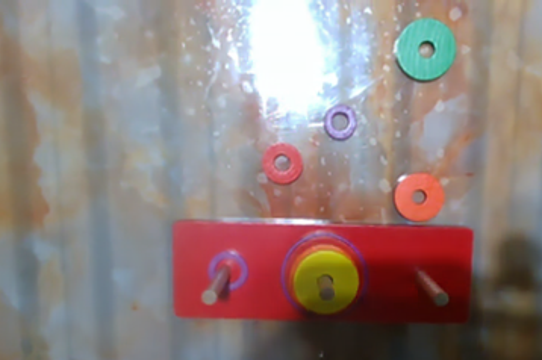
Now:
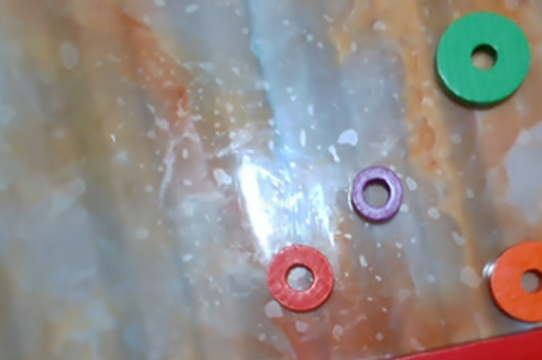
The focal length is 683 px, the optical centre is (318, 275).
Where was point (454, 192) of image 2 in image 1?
[389, 131]
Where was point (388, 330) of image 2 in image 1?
[328, 206]
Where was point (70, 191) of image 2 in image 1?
[150, 73]
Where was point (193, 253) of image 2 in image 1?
[220, 131]
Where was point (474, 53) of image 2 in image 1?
[422, 45]
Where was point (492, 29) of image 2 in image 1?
[436, 32]
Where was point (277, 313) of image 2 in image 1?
[264, 181]
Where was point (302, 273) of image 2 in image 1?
[284, 160]
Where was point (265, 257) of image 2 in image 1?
[264, 145]
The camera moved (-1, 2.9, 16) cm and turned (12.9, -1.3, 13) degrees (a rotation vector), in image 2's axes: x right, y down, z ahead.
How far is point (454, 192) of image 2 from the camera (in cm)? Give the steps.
Match in image 1: (389, 131)
Lens distortion: small
With the camera's turn undone = (389, 131) rotated by (-12.9, 1.3, -13) degrees = (386, 272)
Shift in y = 272 - 192 = 80 px
Pixels from centre = 272 - 275 = -3 px
Depth = (focal length * move down - pixels from centre * move ahead) / shift = (683 * 2.9 - (-3) * 16) / 80 = (1980.7 - (-48)) / 80 = 2028.7 / 80 = 25.4 cm
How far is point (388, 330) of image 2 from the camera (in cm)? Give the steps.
Match in image 1: (328, 206)
Lens distortion: small
With the camera's turn undone = (328, 206) rotated by (-12.9, 1.3, -13) degrees = (345, 357)
Shift in x = 345 - 388 = -43 px
Pixels from centre = 345 - 318 = 27 px
Depth = (focal length * move right - pixels from centre * move ahead) / shift = (683 * (-1) - 27 * 16) / (-43) = (-683 - 432) / (-43) = -1115 / (-43) = 25.9 cm
